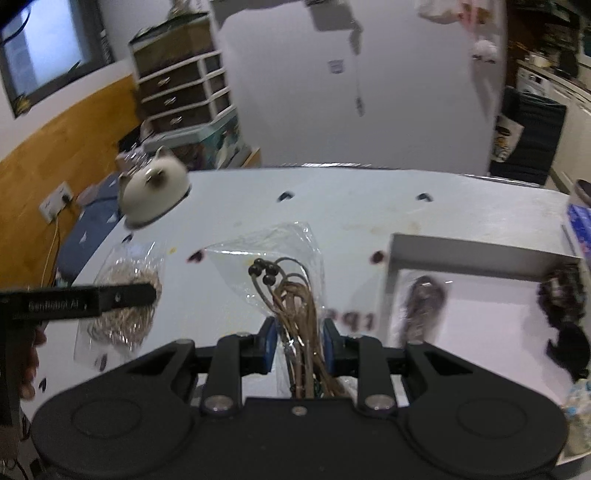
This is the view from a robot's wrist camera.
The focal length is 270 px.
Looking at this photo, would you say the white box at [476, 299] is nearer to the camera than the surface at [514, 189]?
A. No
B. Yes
B
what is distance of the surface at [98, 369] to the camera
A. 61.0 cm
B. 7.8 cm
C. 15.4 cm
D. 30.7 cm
D
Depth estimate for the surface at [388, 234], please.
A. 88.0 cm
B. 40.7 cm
B
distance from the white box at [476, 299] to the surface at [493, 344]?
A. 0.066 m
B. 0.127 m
A
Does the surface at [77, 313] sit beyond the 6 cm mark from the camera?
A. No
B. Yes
B
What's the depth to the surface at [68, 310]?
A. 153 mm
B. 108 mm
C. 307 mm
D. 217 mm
B
